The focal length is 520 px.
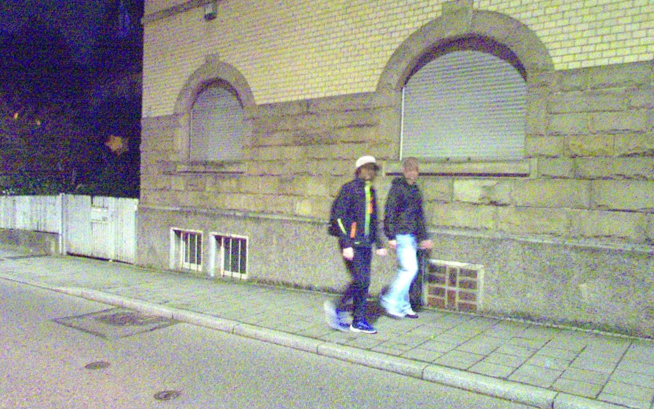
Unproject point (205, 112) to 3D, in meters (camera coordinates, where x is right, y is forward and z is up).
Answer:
(-2.29, 9.69, 1.68)

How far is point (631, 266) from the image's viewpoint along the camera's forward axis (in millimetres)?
5394

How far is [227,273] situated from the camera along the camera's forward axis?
935 cm

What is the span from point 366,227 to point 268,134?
3.52m

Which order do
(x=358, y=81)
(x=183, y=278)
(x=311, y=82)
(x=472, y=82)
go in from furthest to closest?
(x=183, y=278)
(x=311, y=82)
(x=358, y=81)
(x=472, y=82)

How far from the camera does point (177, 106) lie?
9.85 metres

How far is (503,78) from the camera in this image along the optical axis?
20.9ft

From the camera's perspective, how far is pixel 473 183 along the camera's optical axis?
6384mm

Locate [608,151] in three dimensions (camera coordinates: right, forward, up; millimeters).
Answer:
(2862, 5544, 524)

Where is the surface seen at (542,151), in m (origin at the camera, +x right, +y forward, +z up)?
(2.36, 5.91, 0.57)

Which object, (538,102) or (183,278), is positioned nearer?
(538,102)

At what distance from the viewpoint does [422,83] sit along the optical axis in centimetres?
701

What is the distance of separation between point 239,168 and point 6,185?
11053mm

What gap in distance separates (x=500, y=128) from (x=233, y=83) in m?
4.61

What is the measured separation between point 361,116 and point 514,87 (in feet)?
6.54

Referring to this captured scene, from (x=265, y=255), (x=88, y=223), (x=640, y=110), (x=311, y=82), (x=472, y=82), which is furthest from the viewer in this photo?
(x=88, y=223)

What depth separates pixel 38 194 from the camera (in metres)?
15.1

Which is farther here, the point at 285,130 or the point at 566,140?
the point at 285,130

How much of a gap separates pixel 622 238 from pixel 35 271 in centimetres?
1027

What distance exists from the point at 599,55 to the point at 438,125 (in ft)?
6.40

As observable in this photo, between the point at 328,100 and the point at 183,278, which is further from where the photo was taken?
the point at 183,278

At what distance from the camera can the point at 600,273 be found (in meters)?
5.52

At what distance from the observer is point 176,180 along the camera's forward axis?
998 cm
